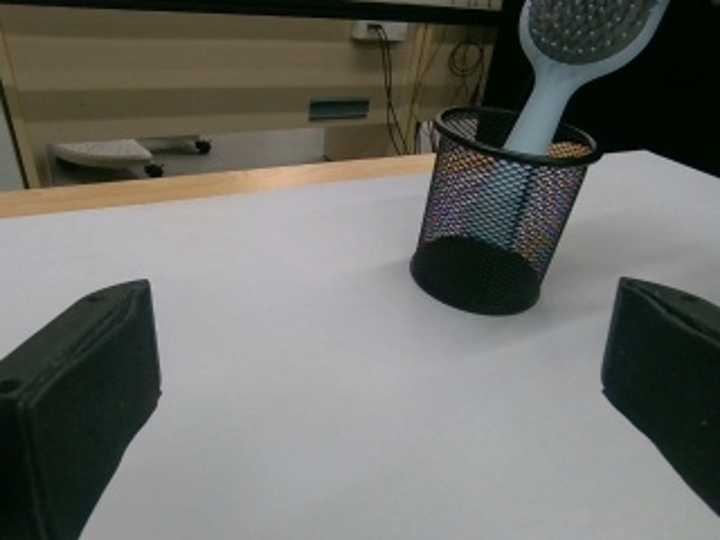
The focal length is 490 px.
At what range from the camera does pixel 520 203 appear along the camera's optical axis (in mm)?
254

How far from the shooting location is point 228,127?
1429mm

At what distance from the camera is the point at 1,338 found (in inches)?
8.74

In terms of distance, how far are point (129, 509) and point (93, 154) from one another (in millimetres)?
1821

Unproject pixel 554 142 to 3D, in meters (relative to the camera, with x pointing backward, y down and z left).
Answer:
(-0.296, -0.075, -0.114)

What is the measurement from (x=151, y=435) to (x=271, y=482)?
0.174ft

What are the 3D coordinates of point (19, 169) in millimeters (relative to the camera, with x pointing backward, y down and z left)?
(-1162, -251, 855)

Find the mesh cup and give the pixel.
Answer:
[502, 212]

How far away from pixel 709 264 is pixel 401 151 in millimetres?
1421

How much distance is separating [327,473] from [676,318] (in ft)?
0.47

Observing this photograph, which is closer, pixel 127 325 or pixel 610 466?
pixel 127 325

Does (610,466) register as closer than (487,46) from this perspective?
Yes

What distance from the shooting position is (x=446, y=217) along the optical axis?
278 mm

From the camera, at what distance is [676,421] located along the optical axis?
8.0 cm

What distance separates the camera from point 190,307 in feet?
0.86

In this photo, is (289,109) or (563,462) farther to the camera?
(289,109)

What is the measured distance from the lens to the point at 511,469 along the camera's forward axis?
0.663 ft

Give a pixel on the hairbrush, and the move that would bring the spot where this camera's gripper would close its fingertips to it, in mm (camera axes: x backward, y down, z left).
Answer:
(570, 57), offset (-164, -125, -114)

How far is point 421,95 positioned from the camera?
5.421 feet
